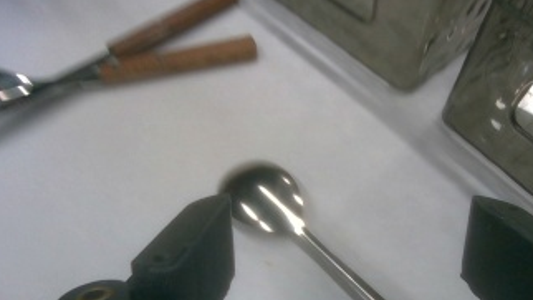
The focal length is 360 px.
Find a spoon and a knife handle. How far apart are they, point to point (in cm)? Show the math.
Spoon: pixel (260, 188), depth ~ 19.2 cm
Knife handle: pixel (227, 52), depth ~ 22.9 cm
Offset in the image plane ~ 9.1 cm
Depth offset = 22.9 - 19.2 = 3.7 cm
Straight-line distance = sqrt(offset in the image plane**2 + depth offset**2) = sqrt(9.1**2 + 3.7**2) = 9.8 cm
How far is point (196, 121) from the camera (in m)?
0.215
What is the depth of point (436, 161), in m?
0.201
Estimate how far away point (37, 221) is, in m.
0.186
